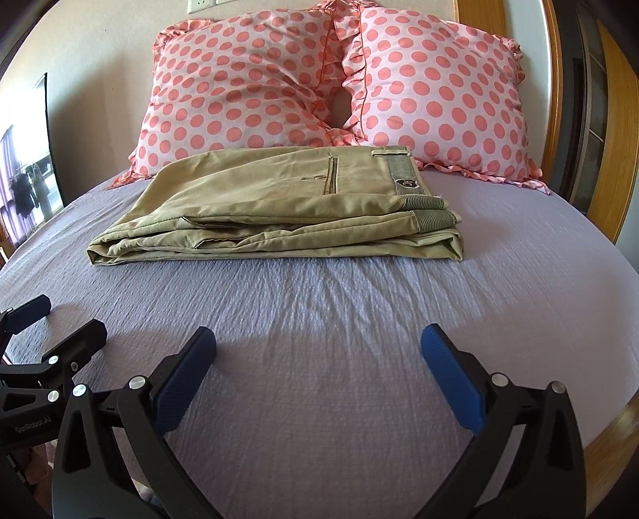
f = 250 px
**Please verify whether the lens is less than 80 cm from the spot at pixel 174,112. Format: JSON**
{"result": true}

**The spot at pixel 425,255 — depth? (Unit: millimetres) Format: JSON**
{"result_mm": 164}

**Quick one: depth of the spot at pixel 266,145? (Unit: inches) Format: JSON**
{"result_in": 15.1}

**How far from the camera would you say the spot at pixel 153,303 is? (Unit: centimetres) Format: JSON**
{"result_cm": 13.2}

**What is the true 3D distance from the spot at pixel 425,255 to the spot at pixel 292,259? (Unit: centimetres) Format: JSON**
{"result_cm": 9.4}

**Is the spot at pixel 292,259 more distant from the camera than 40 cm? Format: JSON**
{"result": false}

